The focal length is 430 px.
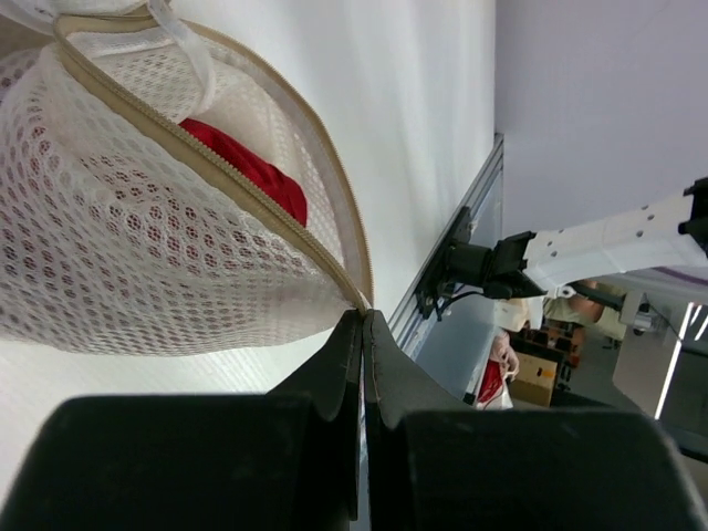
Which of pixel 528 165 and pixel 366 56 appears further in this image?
pixel 528 165

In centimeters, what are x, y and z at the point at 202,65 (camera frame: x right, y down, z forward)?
(-7.0, -9.0, 19.3)

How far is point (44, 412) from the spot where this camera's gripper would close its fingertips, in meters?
0.167

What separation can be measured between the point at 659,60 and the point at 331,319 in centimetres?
71.5

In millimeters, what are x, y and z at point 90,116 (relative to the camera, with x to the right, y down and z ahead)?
(-75, -42, 119)

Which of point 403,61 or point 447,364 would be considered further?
point 447,364

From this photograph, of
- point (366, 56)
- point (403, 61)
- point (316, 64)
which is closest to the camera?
point (316, 64)

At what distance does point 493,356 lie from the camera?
1.369 m

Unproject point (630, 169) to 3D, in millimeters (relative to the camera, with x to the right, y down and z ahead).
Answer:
(469, -167, 742)

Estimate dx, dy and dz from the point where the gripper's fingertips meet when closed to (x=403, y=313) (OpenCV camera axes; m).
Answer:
(0.057, 0.044, 0.431)

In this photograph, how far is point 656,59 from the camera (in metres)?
0.618

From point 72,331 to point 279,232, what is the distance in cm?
7.5

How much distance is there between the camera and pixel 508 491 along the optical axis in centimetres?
3.0

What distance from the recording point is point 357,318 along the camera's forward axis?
0.133m

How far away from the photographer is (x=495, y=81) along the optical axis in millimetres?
752

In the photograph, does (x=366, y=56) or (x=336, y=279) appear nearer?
(x=336, y=279)

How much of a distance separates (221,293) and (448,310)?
0.631 metres

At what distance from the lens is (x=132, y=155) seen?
0.121m

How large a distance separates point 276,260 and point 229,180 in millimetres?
27

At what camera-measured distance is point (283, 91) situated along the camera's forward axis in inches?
8.59

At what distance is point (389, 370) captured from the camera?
9.2 centimetres

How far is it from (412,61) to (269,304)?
0.384 m

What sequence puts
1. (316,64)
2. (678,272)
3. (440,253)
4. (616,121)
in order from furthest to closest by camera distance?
(678,272) → (616,121) → (440,253) → (316,64)

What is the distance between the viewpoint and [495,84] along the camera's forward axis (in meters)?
0.717

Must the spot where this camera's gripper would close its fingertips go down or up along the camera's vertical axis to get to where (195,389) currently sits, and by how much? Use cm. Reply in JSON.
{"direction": "down", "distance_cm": 6.2}

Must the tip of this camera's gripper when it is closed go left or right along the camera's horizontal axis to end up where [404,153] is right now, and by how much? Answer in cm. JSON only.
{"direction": "right", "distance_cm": 4.8}
